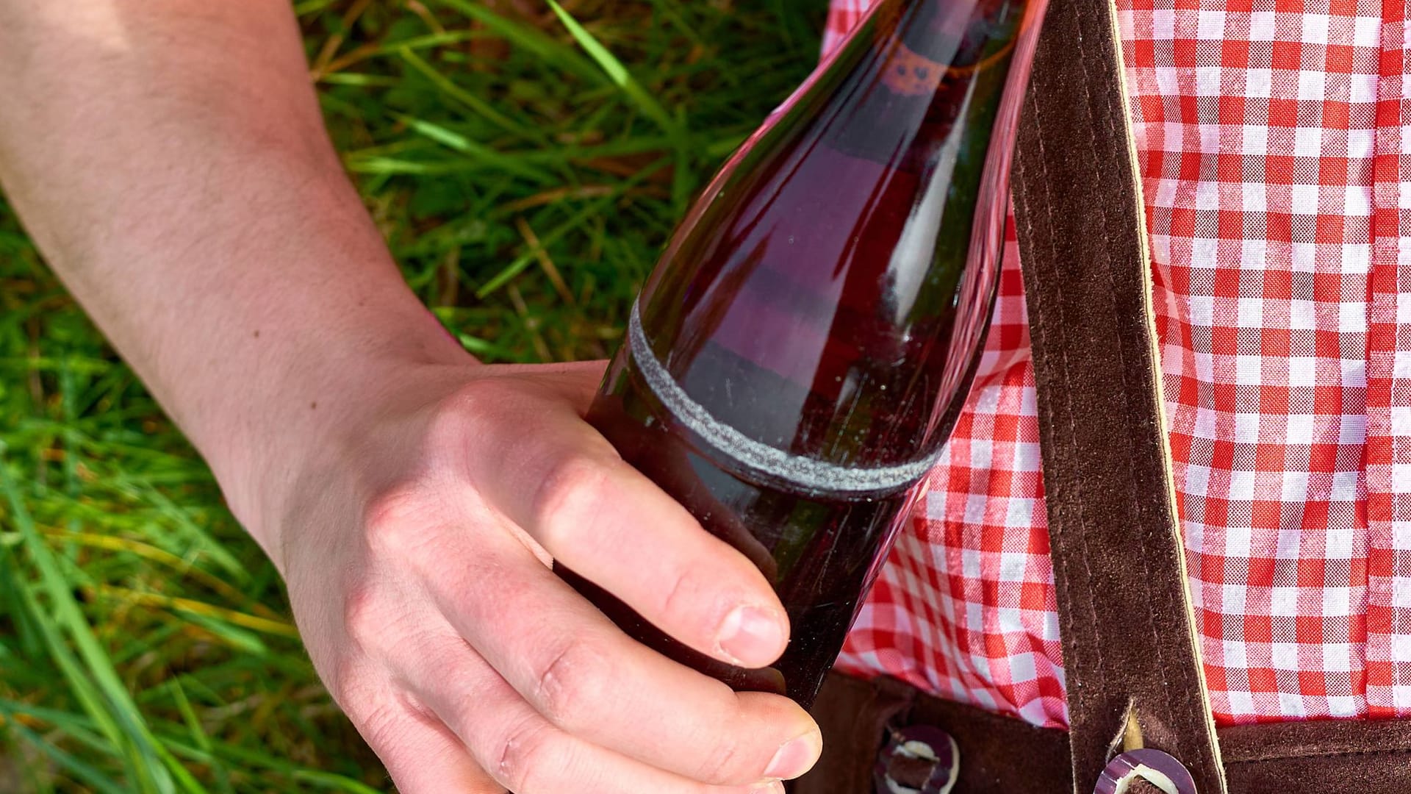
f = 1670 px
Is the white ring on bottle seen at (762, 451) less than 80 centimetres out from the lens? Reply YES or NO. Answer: YES.
